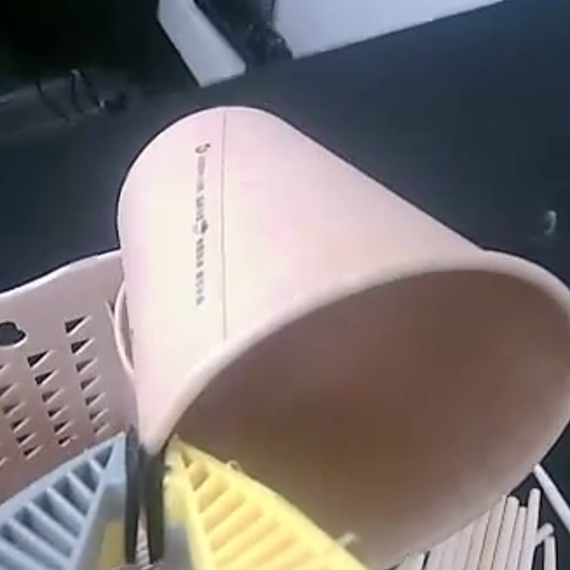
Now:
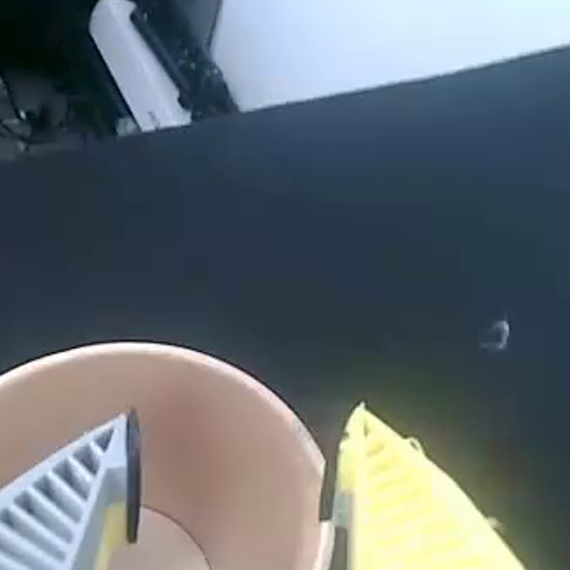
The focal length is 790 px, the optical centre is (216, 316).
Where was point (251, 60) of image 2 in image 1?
[312, 25]
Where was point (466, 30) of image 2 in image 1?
out of view
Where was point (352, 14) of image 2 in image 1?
out of view
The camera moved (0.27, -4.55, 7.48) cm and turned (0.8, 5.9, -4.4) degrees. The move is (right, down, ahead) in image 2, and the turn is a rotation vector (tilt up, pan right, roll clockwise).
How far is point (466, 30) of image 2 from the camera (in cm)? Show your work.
Match in image 1: out of view, so can't triangulate
Depth ≈ 77.0 cm
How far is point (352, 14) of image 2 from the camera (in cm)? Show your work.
Match in image 1: out of view, so can't triangulate
Depth ≈ 88.5 cm
